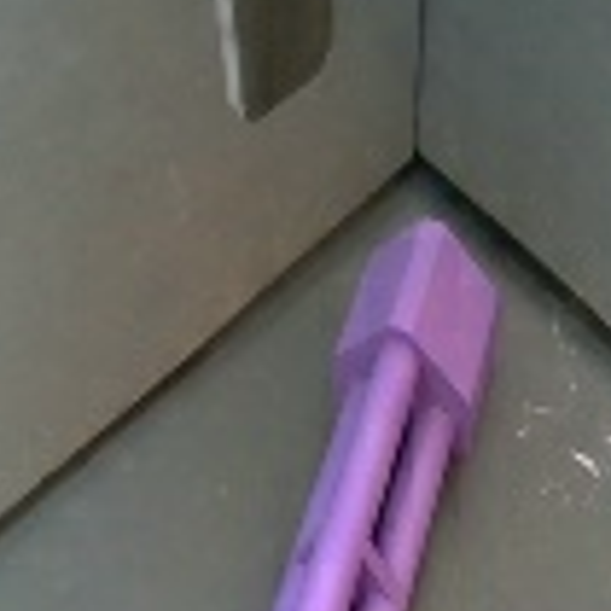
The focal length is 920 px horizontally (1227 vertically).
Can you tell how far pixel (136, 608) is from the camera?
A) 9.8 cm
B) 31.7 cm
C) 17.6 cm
B
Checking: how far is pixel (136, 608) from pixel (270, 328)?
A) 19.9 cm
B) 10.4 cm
B
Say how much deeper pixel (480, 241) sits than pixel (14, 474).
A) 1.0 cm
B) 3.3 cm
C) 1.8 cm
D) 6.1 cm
D
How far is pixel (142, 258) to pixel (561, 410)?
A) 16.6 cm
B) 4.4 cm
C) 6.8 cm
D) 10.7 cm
A
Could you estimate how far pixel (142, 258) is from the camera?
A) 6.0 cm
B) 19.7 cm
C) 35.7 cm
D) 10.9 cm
C
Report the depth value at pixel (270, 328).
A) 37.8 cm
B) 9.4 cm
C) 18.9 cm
A
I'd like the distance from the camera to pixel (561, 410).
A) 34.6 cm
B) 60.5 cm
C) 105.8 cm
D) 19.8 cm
A
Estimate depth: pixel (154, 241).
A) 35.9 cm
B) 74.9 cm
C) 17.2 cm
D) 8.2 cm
A
